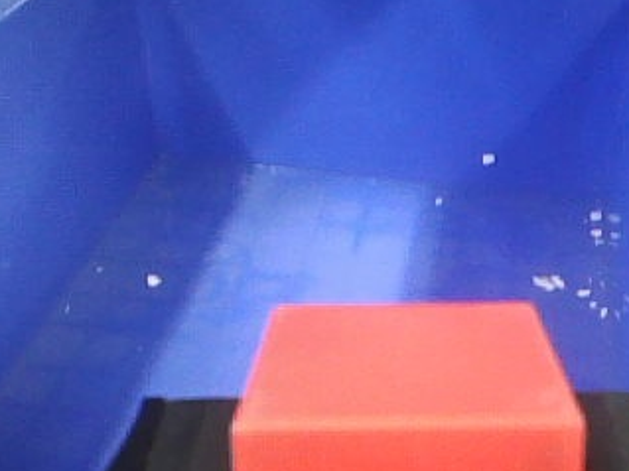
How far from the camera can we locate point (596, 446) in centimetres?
10.0

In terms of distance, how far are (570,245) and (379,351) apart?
0.508 metres

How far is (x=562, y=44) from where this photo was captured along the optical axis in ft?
1.893

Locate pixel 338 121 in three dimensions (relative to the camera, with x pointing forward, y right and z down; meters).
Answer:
(0.636, 0.015, -0.075)

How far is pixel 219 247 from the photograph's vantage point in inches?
23.51

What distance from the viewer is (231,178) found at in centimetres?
65.6

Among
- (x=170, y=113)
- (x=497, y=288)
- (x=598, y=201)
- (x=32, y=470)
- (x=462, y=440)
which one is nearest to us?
(x=462, y=440)

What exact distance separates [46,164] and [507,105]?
276 mm

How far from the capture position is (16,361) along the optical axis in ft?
1.693

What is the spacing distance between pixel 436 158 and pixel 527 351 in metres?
0.536

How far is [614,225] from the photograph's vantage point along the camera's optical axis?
1.968 ft

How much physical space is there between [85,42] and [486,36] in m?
0.233

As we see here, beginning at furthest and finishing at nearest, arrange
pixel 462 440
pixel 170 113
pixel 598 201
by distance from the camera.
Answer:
pixel 170 113
pixel 598 201
pixel 462 440

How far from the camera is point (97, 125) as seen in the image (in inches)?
22.90

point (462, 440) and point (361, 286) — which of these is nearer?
point (462, 440)

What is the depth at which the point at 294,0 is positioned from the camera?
598 millimetres

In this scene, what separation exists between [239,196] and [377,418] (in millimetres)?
551

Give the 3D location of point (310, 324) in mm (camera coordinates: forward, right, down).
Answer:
(115, 0, 10)

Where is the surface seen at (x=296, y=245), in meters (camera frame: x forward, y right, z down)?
(0.598, -0.011, 0.006)

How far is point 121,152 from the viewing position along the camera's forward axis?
0.617 metres

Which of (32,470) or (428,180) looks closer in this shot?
(32,470)

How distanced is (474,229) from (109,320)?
8.83 inches

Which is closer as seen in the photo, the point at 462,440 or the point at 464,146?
the point at 462,440
